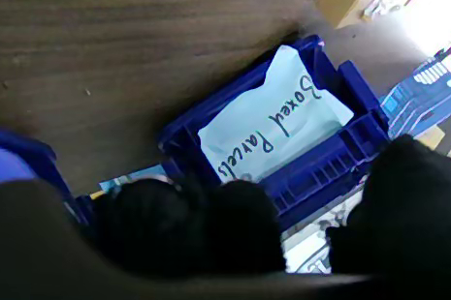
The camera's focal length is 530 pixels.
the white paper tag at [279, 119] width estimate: 0.080 m
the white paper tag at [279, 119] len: 0.125 m
